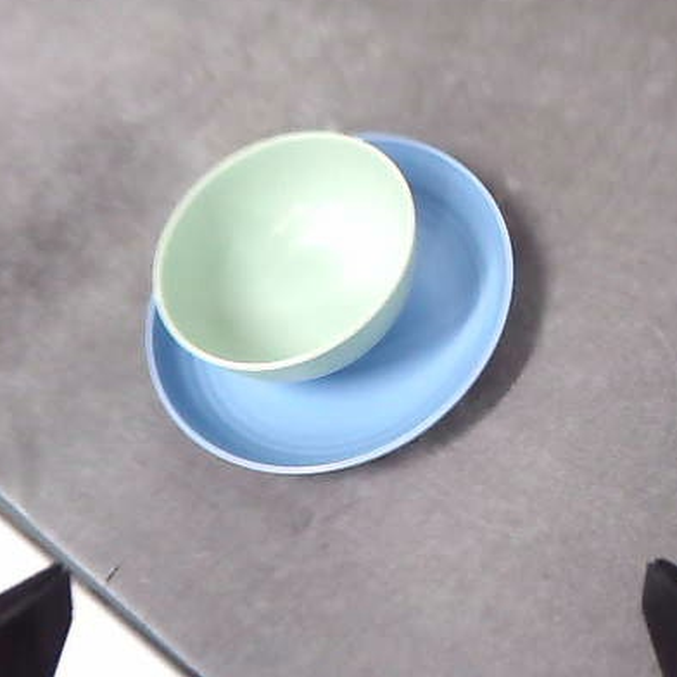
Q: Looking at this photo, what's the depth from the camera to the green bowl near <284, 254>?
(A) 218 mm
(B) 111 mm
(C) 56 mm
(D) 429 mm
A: (D) 429 mm
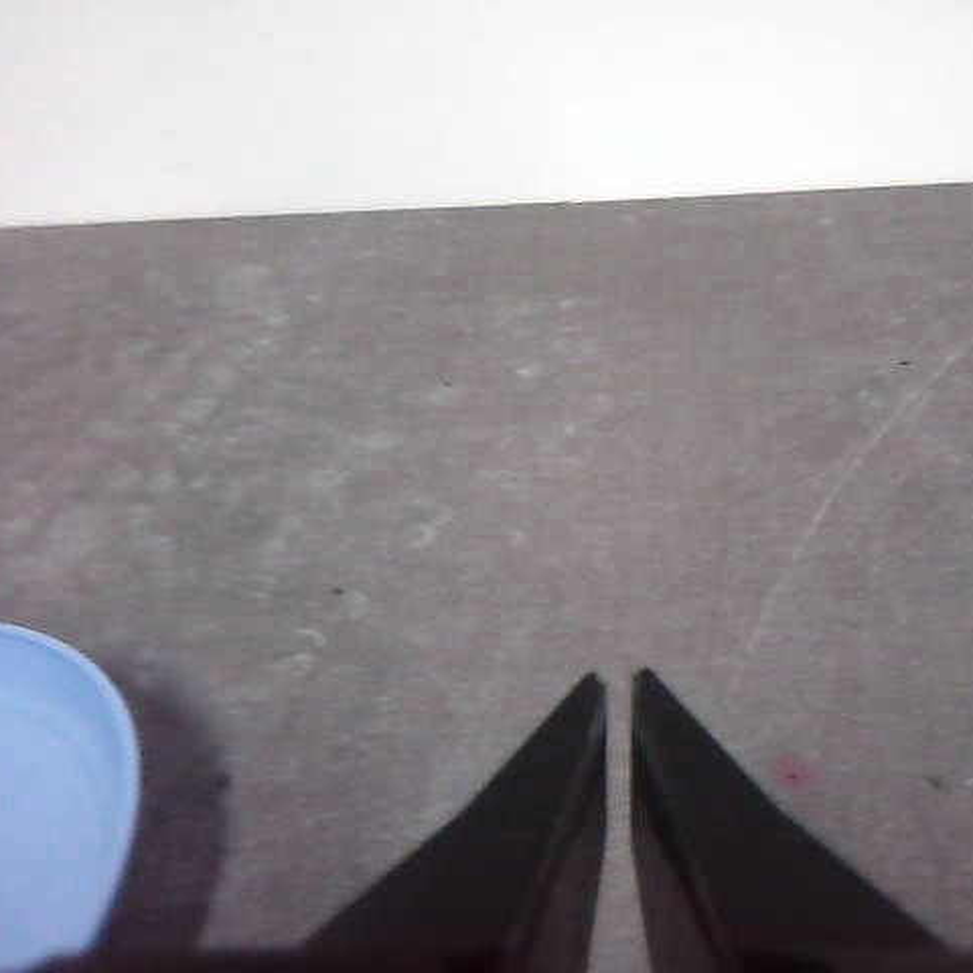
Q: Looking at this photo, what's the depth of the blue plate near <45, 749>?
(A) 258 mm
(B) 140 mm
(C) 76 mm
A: (A) 258 mm
